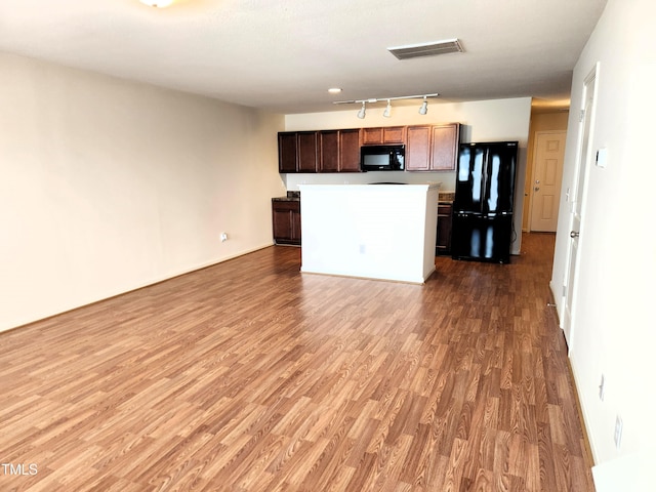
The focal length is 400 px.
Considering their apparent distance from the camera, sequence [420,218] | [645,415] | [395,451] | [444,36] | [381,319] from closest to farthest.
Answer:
[645,415], [395,451], [444,36], [381,319], [420,218]

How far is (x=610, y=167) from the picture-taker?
2113mm

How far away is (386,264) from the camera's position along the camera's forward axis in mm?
5070

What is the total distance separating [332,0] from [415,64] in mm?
1686

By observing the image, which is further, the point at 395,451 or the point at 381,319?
the point at 381,319

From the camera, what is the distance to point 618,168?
1.93 metres

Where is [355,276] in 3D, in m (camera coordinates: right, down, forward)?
(0.35, 0.39, 5.26)

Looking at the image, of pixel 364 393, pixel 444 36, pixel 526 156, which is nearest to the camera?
pixel 364 393

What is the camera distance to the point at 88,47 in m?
3.31

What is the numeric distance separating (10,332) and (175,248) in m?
2.11

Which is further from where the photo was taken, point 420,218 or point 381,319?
point 420,218

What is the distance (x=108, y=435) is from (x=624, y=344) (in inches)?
95.8

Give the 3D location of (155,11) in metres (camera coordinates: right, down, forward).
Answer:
(-1.11, -1.51, 2.60)

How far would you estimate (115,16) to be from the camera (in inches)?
105

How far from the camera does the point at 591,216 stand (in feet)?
8.37

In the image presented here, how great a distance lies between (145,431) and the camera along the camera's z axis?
215cm

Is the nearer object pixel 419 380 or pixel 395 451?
pixel 395 451

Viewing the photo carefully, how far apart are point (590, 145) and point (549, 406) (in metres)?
1.78

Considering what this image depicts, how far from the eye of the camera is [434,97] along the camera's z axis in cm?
586

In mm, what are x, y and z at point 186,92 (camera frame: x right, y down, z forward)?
(-1873, -2022, 5336)

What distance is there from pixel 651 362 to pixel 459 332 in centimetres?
222

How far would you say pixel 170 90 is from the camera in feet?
16.8

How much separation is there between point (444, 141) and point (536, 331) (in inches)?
148
